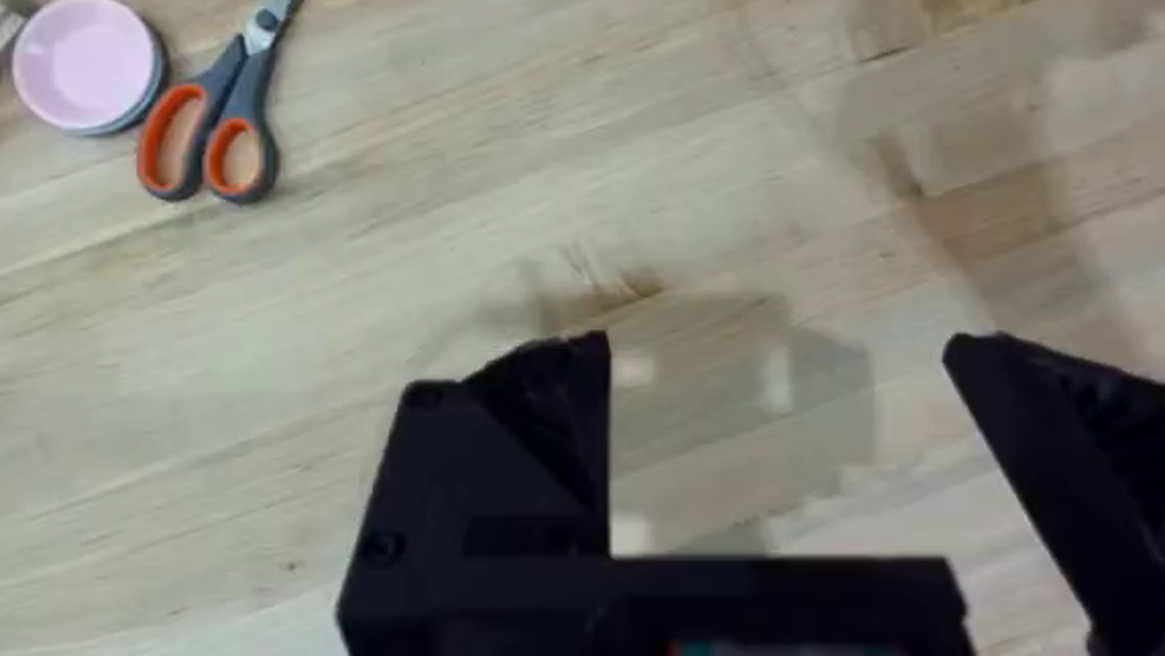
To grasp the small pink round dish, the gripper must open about 3.4 inches.
